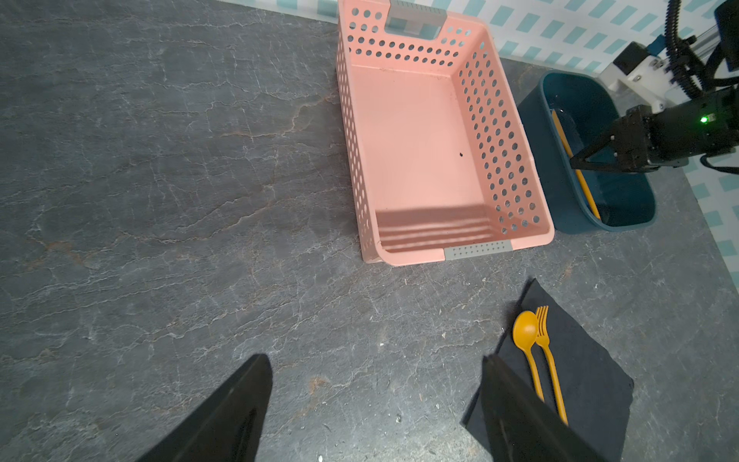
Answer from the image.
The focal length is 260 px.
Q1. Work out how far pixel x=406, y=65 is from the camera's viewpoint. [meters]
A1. 0.39

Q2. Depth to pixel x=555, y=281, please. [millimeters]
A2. 373

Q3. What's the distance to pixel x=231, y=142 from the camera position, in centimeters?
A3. 30

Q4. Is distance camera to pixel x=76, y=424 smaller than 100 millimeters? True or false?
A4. false

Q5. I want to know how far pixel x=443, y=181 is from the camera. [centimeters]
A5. 36

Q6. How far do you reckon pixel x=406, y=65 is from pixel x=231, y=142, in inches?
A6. 11

